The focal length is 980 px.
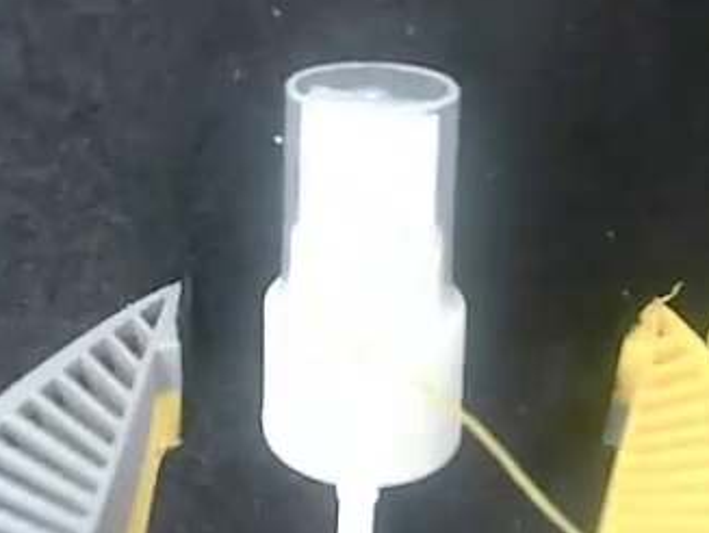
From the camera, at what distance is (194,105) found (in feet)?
0.36

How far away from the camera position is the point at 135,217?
0.377ft

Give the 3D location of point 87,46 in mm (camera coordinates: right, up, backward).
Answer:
(-29, 24, -106)

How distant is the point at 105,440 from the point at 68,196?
0.098ft

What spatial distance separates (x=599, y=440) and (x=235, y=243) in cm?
5.4

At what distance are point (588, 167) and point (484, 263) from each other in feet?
0.05

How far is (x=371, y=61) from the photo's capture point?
11.0 centimetres

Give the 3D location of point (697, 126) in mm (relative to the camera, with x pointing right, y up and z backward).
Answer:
(39, 16, -113)

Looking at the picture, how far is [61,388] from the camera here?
4.14 inches

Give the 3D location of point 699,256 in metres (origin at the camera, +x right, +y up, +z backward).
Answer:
(0.041, 0.001, -0.120)

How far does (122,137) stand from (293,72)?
21 mm

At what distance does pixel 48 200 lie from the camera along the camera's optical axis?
0.11 metres

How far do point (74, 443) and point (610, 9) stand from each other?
73 mm

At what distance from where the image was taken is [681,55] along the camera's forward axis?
11.0cm

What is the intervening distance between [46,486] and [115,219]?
33 mm

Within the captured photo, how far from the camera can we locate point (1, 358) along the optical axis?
123 mm

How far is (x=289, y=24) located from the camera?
0.350 ft

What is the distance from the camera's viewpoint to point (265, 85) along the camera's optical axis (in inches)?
4.29
